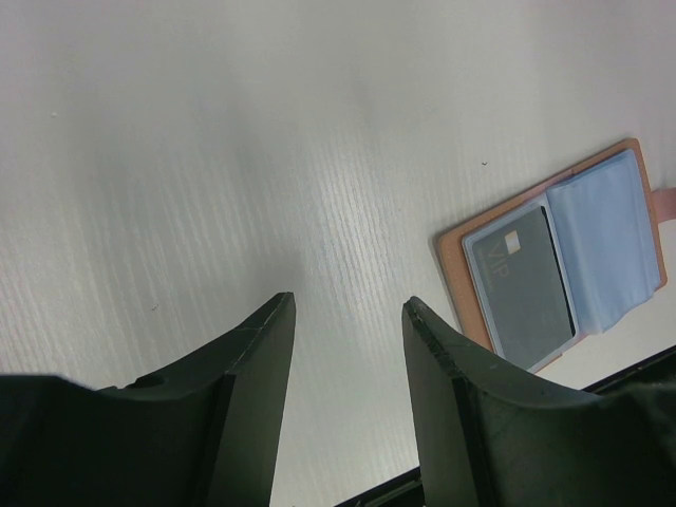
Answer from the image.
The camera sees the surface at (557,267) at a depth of 23.6 centimeters.
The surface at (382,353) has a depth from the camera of 21.1 centimeters.
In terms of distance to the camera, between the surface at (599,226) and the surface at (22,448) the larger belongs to the surface at (599,226).
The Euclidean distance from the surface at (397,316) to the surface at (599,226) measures 13.7 centimeters.
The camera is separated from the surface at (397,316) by 21.2 centimeters.
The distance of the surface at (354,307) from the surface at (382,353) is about 3.0 centimeters.
